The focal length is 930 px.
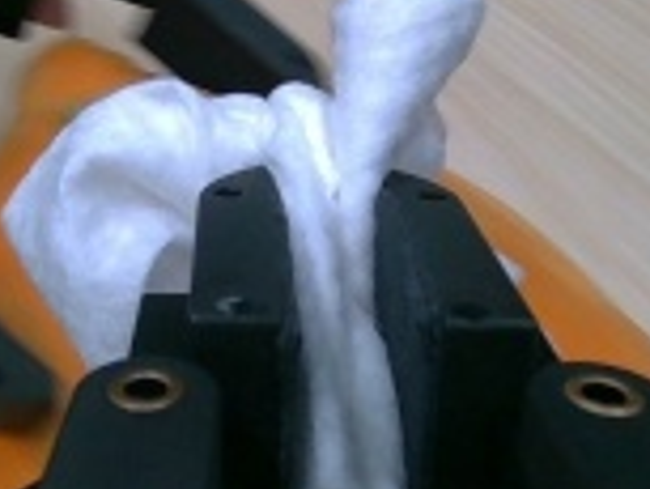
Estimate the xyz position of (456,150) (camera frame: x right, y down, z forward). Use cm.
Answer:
(4.0, -2.9, 29.0)

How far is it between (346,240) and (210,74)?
0.086 m

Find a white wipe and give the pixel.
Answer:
[329,155]

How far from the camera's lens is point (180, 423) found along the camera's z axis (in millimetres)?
63

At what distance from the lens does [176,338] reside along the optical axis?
81mm

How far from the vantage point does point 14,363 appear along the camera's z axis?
10.8 cm

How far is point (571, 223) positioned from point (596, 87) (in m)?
0.060

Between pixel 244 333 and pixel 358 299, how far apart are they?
23 millimetres

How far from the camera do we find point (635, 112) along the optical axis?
303 mm

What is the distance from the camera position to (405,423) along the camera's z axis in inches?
3.27

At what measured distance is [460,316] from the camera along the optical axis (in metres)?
0.077

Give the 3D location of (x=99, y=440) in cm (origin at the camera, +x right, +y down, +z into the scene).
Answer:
(-1.5, 1.3, 6.1)

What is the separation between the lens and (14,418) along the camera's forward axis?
11.0 centimetres

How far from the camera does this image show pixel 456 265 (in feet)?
0.272

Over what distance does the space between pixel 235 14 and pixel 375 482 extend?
10.4cm
